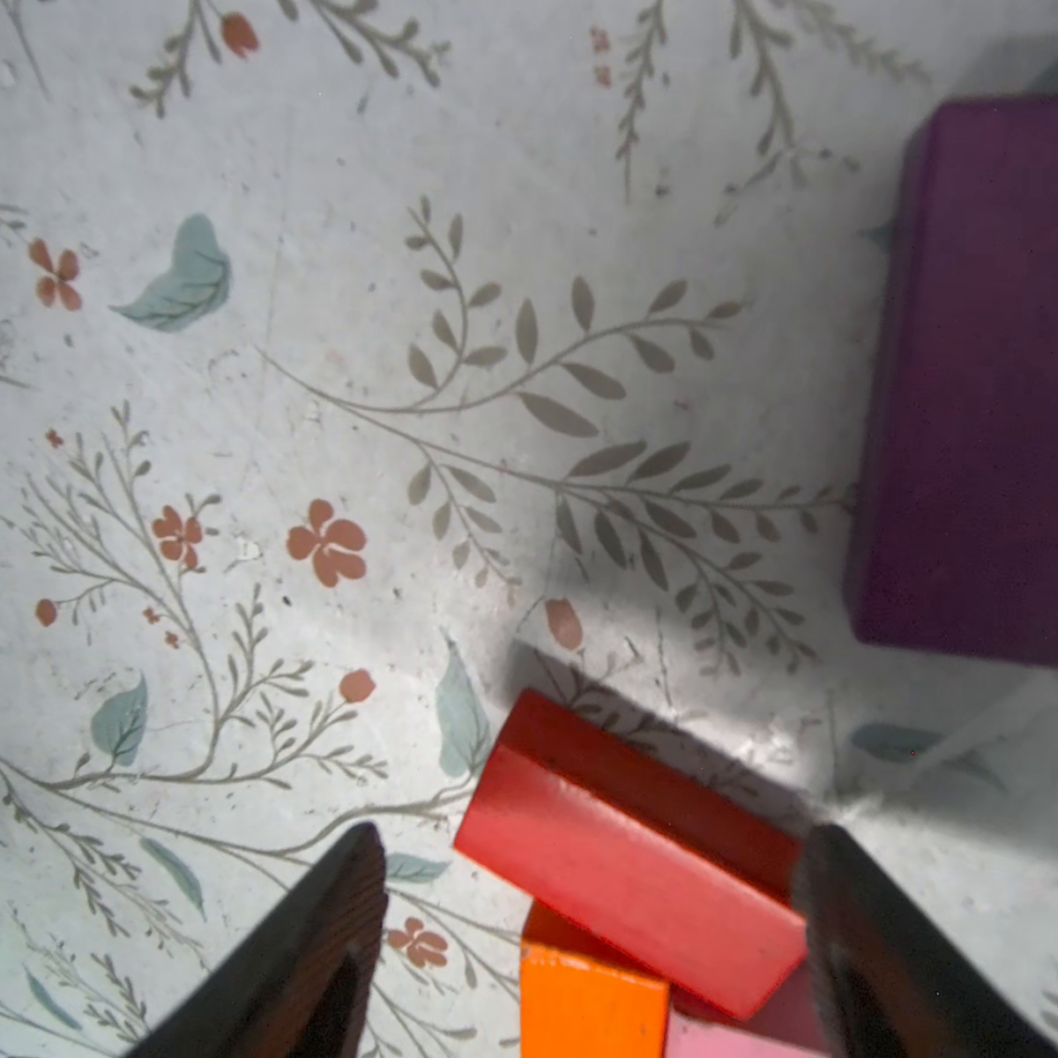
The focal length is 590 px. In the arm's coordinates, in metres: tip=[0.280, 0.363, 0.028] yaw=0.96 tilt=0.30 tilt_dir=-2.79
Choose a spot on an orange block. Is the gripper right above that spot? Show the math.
Orange block: pixel (592, 1002)
Spot straight below the gripper: (612, 837)
Gap right in the picture ≈ -0.004 m
Gap up in the picture ≈ -0.038 m
Picture right, in the arm's axes = (cos(yaw), sin(yaw)) = (cos(0.96), sin(0.96)) = (0.574, 0.819)
Picture up, in the arm's axes = (-sin(yaw), cos(yaw)) = (-0.819, 0.574)
Move = gap right × picture right + gap up × picture up = -0.004 × (0.574, 0.819) + (-0.038) × (-0.819, 0.574) = (0.029, -0.025) m
New position = tip + move = (0.280, 0.363) + (0.029, -0.025) = (0.309, 0.338) m
Length of the move = √(0.029² + (-0.025)²) = 0.038 m
Lined up (within 0.02 m)? 0.038 ≥ 0.02, so no
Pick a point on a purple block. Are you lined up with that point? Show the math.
Purple block: pixel (1044, 367)
Spot straight below the gripper: (612, 837)
Gap right in the picture ≈ 0.048 m
Gap up in the picture ≈ 0.073 m
Picture right, in the arm's axes = (cos(yaw), sin(yaw)) = (cos(0.96), sin(0.96)) = (0.574, 0.819)
Picture up, in the arm's axes = (-sin(yaw), cos(yaw)) = (-0.819, 0.574)
Move = gap right × picture right + gap up × picture up = 0.048 × (0.574, 0.819) + 0.073 × (-0.819, 0.574) = (-0.032, 0.081) m
New position = tip + move = (0.280, 0.363) + (-0.032, 0.081) = (0.248, 0.444) m
Length of the move = √((-0.032)² + 0.081²) = 0.087 m
Lined up (within 0.02 m)? 0.087 ≥ 0.02, so no
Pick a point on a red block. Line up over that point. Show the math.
Red block: pixel (632, 880)
Spot straight below the gripper: (612, 837)
Gap right in the picture ≈ 0.004 m
Gap up in the picture ≈ -0.007 m
Picture right, in the arm's axes = (cos(yaw), sin(yaw)) = (cos(0.96), sin(0.96)) = (0.574, 0.819)
Picture up, in the arm's axes = (-sin(yaw), cos(yaw)) = (-0.819, 0.574)
Move = gap right × picture right + gap up × picture up = 0.004 × (0.574, 0.819) + (-0.007) × (-0.819, 0.574) = (0.008, -0.001) m
New position = tip + move = (0.280, 0.363) + (0.008, -0.001) = (0.288, 0.362) m
Length of the move = √(0.008² + (-0.001)²) = 0.008 m
Already lined up (within 0.02 m)? 0.008 < 0.02, so yes
